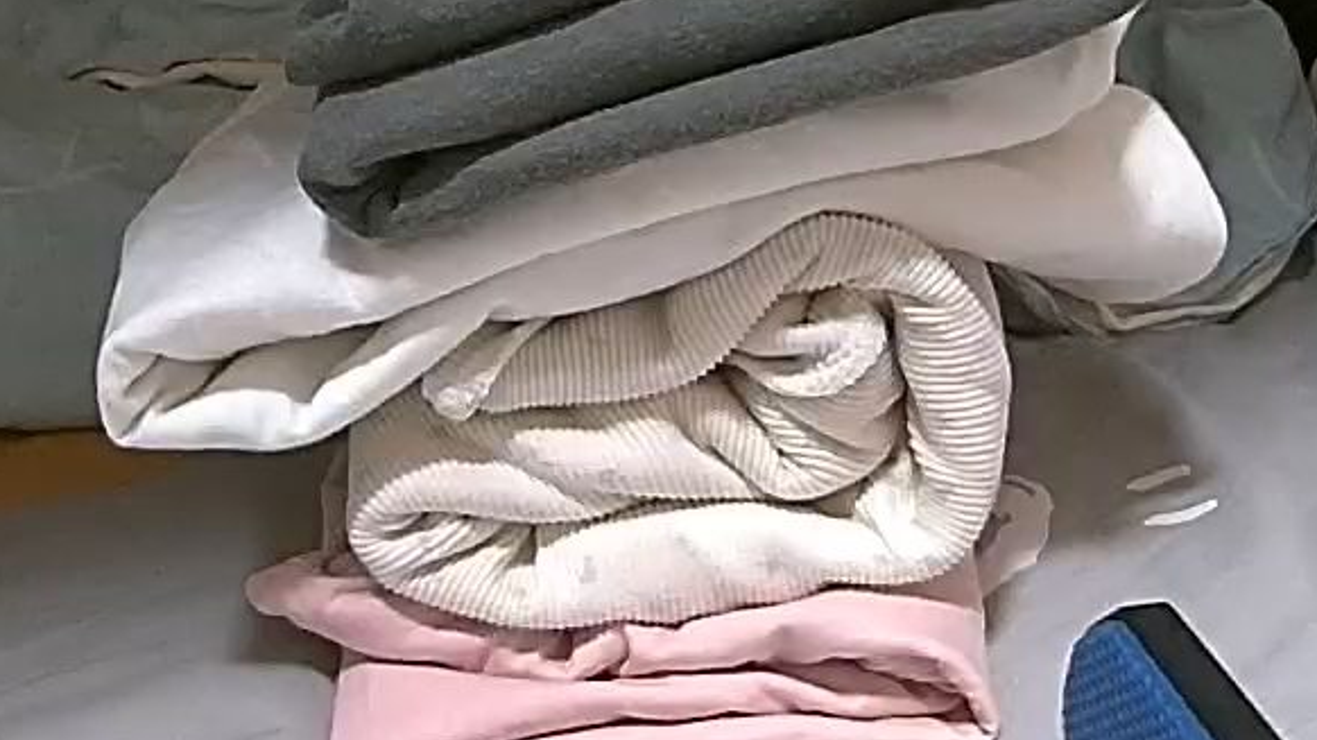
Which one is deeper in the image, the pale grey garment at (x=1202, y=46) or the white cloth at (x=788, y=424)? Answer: The more distant is the pale grey garment.
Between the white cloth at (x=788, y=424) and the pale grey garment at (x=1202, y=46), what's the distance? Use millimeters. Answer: roughly 361 millimeters
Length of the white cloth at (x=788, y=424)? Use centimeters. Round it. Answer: It's about 13 centimeters long.
